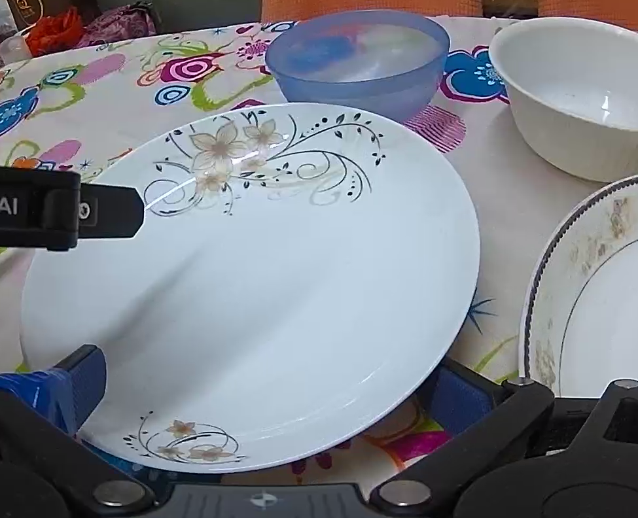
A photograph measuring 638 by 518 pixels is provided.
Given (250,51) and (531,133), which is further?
(250,51)

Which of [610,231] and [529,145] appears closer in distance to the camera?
[610,231]

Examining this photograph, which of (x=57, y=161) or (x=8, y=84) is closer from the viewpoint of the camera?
(x=57, y=161)

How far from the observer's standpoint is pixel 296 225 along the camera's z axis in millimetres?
193

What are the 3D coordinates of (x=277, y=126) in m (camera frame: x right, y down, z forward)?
(-0.019, -0.064, 0.229)

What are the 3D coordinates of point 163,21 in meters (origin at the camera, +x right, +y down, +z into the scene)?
(-0.497, -0.781, 1.412)

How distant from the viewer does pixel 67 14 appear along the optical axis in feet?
3.914

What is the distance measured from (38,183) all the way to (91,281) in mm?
94

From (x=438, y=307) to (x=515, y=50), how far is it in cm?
16.4

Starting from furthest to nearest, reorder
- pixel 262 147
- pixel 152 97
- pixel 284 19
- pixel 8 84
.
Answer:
pixel 284 19 → pixel 8 84 → pixel 152 97 → pixel 262 147

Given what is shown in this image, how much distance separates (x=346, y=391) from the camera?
14.0 cm

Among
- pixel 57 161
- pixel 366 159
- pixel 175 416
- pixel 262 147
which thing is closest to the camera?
pixel 175 416

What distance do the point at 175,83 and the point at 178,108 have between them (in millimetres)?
41

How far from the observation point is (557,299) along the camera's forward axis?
0.490 ft

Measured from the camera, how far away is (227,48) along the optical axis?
0.373m

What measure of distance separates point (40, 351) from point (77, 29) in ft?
4.573

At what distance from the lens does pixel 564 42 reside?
0.232 meters

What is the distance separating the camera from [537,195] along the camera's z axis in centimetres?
21.0

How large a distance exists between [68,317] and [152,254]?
54 millimetres

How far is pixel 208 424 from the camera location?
13.7 cm

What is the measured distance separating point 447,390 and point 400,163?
96 millimetres

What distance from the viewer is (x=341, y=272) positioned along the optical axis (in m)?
0.173

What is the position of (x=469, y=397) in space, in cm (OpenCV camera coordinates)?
(3.5, 3.1, 10.5)
